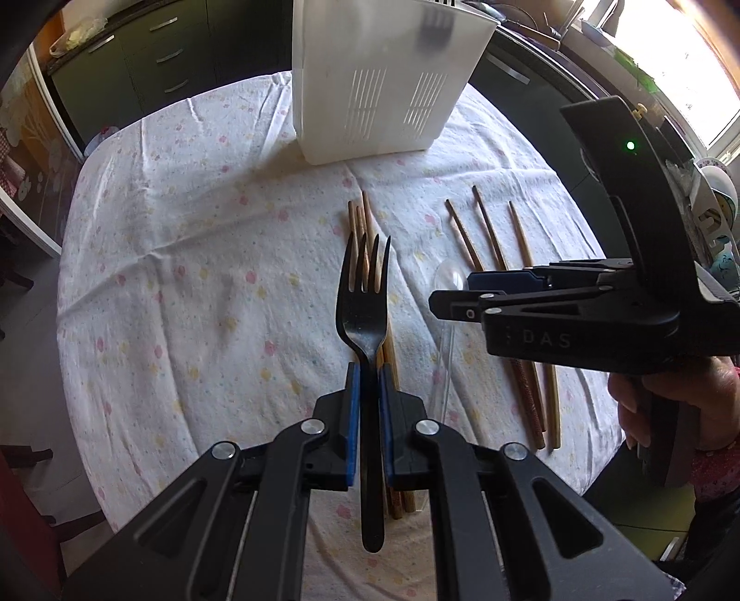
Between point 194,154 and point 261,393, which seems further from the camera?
point 194,154

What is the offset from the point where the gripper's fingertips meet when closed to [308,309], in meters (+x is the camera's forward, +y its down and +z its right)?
(0.053, -0.030, -0.038)

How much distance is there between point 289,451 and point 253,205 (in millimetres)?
191

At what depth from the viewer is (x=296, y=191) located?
0.212 m

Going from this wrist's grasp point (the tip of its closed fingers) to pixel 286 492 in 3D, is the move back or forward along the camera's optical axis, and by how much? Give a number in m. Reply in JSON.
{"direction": "back", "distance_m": 0.078}

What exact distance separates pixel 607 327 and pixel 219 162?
291 mm

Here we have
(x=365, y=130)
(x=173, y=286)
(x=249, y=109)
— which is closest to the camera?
(x=173, y=286)

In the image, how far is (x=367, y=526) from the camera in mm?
76

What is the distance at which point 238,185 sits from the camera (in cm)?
20.5

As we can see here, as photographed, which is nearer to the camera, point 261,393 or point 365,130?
point 261,393

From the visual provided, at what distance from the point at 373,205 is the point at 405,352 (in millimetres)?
118

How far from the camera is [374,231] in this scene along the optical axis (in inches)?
8.28

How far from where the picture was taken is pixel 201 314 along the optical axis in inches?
6.67

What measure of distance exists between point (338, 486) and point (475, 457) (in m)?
0.038

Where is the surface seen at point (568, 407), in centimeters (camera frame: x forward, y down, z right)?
(19.4, 9.3, 17.8)

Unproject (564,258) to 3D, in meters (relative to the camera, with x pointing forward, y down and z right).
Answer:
(0.245, -0.047, 0.207)

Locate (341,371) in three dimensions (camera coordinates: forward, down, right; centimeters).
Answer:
(17.5, 4.3, -1.6)

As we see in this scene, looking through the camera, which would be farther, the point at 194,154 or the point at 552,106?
the point at 552,106

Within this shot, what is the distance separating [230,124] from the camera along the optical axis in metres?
0.230

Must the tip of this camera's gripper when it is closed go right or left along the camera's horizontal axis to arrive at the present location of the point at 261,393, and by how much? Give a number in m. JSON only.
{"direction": "left", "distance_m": 0.065}

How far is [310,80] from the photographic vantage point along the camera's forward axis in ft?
0.460

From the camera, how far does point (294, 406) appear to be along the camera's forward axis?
0.163 m

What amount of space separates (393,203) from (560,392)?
0.219 m

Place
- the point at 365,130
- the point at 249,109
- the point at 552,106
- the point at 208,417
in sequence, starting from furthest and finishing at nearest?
the point at 552,106, the point at 249,109, the point at 365,130, the point at 208,417

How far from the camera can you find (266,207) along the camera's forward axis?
0.662 feet

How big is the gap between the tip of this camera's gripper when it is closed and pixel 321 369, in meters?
0.052

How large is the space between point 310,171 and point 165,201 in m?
0.132
